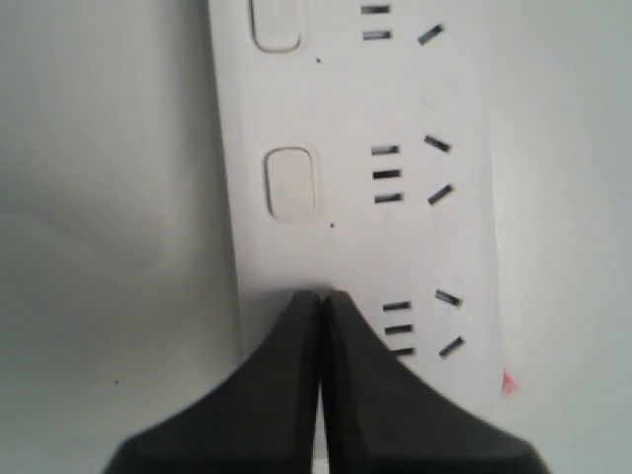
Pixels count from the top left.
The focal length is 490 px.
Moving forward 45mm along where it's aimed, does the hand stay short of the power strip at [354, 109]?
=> No.
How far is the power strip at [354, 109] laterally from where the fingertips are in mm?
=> Right by 8mm.
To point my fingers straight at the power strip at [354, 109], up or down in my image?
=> Up.
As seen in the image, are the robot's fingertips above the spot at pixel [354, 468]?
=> Yes.
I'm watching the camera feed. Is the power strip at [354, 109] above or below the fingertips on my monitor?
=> Above.
